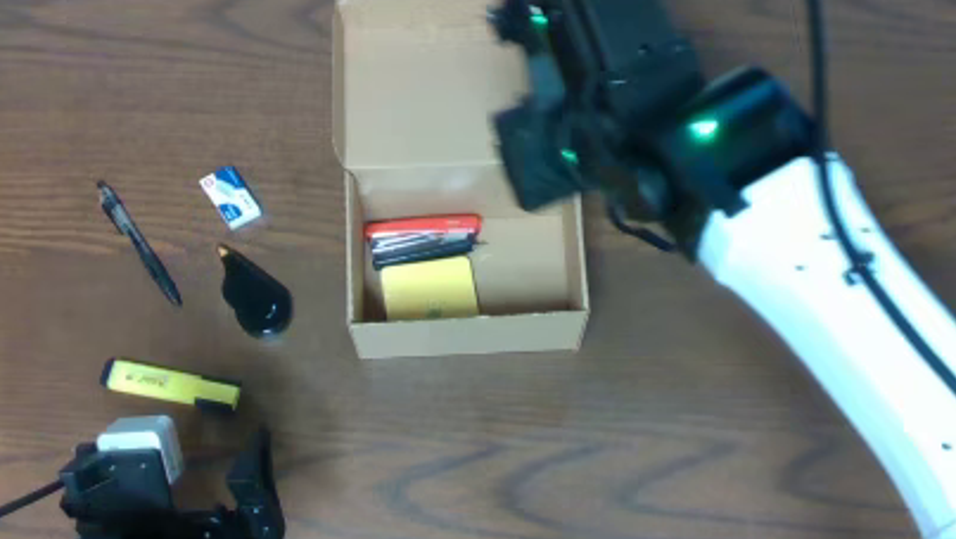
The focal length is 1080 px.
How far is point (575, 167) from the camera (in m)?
0.618
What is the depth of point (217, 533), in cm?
69.9
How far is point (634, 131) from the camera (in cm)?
50.8
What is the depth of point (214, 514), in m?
0.691
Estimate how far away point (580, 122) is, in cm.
60.3
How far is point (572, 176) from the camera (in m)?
0.636
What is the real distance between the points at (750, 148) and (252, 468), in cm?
39.8
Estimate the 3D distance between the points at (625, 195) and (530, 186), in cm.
14.4
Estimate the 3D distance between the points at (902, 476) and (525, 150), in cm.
29.7
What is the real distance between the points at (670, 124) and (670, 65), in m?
0.056
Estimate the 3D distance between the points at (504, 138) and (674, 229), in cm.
15.9
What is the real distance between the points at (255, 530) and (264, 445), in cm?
6.3
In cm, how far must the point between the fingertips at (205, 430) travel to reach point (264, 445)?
5.3
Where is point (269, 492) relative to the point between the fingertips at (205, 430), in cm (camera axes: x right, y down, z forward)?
5.2, 4.0, -2.9
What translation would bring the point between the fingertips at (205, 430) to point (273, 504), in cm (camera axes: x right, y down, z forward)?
5.6, 4.8, -3.3
